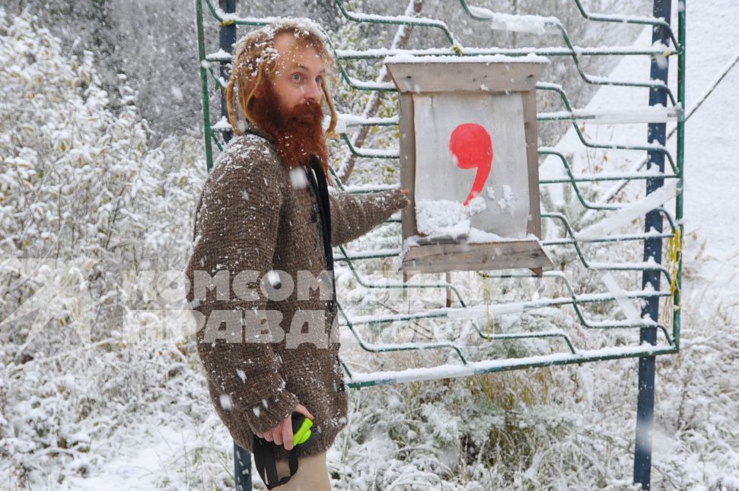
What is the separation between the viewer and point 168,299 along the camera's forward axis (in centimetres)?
527

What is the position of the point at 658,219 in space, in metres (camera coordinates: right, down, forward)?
(1.19, -0.09, 3.02)

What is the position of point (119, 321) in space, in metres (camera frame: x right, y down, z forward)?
(-2.07, 0.62, 5.25)

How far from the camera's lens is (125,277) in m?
5.50

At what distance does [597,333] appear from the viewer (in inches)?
170

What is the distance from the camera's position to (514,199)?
8.61 ft

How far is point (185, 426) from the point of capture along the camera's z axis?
3.71 metres

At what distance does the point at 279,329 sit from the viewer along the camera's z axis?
68.1 inches

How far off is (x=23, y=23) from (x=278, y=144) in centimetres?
489

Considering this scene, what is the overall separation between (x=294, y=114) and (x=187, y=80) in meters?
16.8

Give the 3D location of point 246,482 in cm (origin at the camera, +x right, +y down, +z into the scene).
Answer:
(-51, 99, 266)

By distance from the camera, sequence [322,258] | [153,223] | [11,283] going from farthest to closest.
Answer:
[153,223], [11,283], [322,258]

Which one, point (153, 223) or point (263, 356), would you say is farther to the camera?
point (153, 223)

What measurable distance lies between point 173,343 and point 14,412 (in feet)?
4.11

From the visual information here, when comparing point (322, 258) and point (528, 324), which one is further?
point (528, 324)

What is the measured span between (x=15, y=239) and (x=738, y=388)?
4843mm

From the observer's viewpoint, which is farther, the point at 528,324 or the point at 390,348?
the point at 528,324

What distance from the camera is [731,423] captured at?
3.83 meters

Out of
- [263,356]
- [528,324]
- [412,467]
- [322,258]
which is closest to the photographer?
[263,356]

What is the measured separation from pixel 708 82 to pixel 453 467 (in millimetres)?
4738

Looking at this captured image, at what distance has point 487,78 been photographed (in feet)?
8.45

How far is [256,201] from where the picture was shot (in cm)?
168

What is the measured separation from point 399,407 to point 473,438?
17.5 inches
